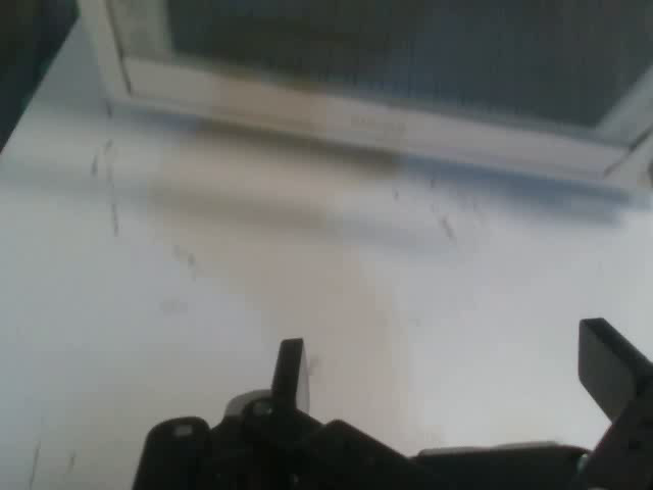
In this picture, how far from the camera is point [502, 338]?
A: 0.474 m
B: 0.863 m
A
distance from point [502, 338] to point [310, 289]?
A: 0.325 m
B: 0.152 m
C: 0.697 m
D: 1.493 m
B
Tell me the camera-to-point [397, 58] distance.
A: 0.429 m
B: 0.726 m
A
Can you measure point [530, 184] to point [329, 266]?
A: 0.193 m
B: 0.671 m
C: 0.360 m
A
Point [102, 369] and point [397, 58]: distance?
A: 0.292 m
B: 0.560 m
A
